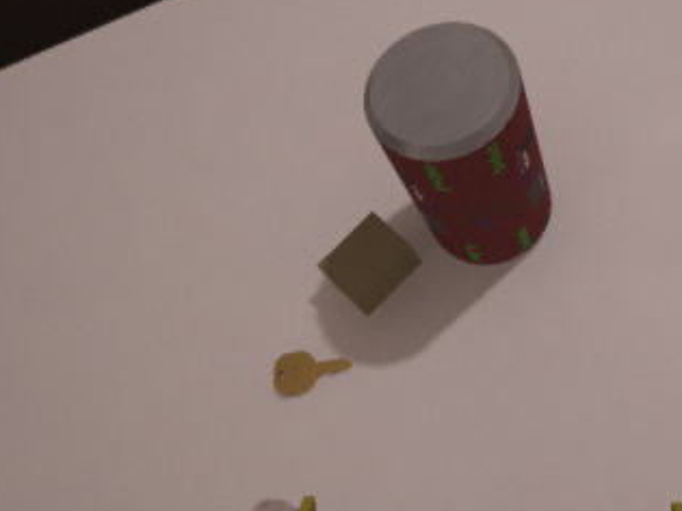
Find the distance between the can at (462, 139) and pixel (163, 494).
Around 24.7 centimetres.
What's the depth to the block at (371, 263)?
Around 43.2 centimetres.
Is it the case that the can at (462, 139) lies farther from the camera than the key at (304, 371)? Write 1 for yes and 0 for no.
0
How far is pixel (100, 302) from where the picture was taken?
Around 50.8 centimetres.
